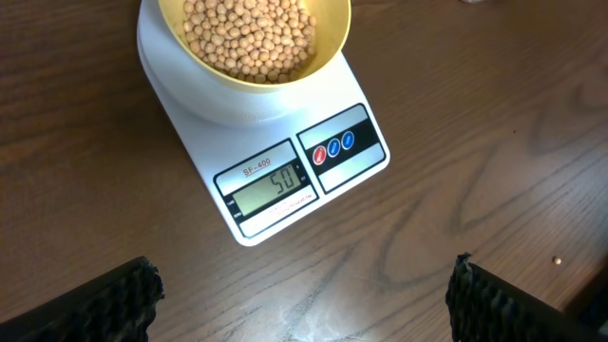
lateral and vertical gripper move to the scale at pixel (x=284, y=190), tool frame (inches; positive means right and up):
[-1, -2]
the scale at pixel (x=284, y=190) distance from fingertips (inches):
6
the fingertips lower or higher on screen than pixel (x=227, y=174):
lower
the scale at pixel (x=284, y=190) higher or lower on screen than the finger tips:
higher
